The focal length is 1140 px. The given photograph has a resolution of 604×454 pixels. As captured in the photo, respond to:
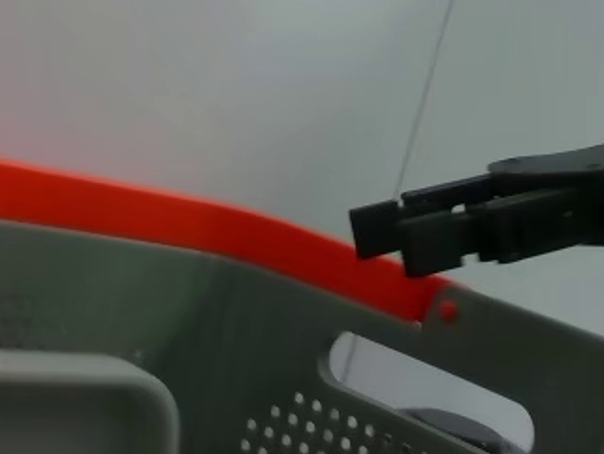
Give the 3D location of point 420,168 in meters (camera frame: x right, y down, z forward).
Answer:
(0.072, -0.036, 0.693)

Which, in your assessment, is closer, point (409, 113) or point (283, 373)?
point (283, 373)

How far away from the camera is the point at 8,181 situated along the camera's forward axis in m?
0.46

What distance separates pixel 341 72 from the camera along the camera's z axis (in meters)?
0.61

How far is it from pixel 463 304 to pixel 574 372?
0.06 meters

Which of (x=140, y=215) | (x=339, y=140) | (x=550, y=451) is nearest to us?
(x=550, y=451)

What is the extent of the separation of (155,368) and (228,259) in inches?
2.38

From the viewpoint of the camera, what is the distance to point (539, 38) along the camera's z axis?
744mm

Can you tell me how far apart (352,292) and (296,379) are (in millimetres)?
48

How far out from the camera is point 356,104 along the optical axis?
2.075 ft

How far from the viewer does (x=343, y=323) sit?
0.52 metres

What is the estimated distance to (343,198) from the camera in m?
0.65

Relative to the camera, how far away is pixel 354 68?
0.62m

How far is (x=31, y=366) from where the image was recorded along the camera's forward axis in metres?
0.18

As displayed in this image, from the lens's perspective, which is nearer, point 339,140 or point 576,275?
point 339,140

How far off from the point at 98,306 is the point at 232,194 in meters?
0.11

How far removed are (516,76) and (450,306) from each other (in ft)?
0.96

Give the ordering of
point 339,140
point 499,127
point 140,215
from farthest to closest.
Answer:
point 499,127
point 339,140
point 140,215

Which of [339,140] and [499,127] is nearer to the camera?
[339,140]

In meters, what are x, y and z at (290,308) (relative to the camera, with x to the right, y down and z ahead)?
(-0.005, 0.038, 0.532)

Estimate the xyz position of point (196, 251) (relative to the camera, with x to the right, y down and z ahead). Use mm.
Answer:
(-49, 11, 536)

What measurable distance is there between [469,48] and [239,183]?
19.3cm

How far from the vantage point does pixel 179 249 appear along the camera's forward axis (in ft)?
1.74
